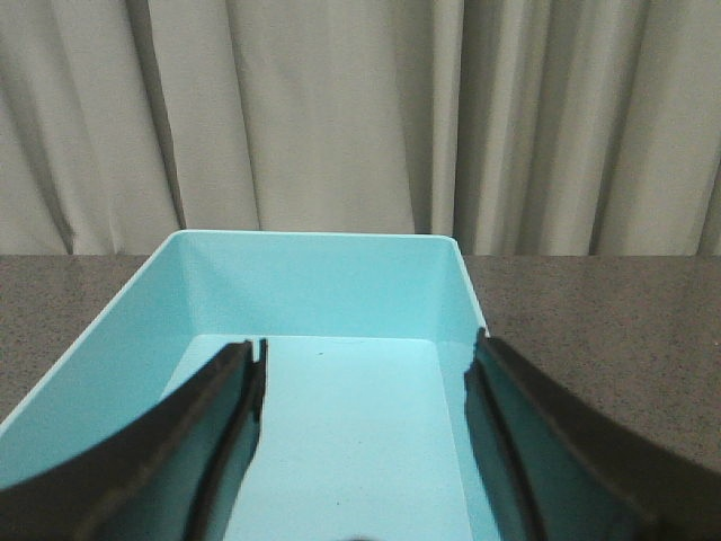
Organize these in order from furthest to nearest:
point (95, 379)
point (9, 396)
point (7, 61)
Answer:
point (7, 61)
point (9, 396)
point (95, 379)

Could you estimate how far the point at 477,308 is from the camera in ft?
1.162

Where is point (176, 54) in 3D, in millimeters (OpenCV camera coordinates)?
(-187, -192, 561)

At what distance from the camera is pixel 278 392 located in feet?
1.427

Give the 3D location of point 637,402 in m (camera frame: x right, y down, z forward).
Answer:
(0.215, 0.123, 0.434)

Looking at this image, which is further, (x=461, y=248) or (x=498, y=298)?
(x=461, y=248)

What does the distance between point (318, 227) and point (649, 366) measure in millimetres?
378

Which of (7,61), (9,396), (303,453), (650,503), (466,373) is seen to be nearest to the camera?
(650,503)

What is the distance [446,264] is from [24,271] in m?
0.487

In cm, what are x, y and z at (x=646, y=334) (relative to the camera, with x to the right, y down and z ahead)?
(27.0, 8.4, 52.8)

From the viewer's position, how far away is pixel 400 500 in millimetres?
342

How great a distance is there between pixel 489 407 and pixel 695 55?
0.645 metres

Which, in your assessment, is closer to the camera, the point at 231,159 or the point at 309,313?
the point at 309,313

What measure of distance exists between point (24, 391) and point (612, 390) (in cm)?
46.7

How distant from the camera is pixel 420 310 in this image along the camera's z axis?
0.492 m

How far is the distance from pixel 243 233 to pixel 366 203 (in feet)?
0.711

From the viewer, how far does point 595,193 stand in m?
0.665

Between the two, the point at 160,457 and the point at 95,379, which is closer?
the point at 160,457

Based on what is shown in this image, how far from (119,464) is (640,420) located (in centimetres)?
43.1

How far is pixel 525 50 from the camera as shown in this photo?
0.610 m

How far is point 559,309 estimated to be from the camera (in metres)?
0.570

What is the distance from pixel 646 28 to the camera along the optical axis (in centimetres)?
61.7

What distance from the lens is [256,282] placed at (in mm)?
486
